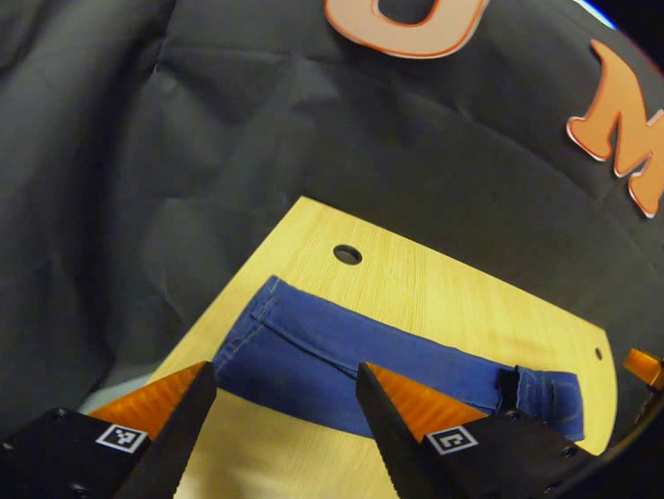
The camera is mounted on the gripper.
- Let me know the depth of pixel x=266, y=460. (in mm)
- 192 mm.
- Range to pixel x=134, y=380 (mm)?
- 630 mm.
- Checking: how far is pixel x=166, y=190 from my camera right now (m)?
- 0.469 m.
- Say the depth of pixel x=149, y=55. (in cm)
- 29.4 cm.
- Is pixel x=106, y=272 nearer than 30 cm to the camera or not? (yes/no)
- No.
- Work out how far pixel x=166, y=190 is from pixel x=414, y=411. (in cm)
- 55.2 cm.
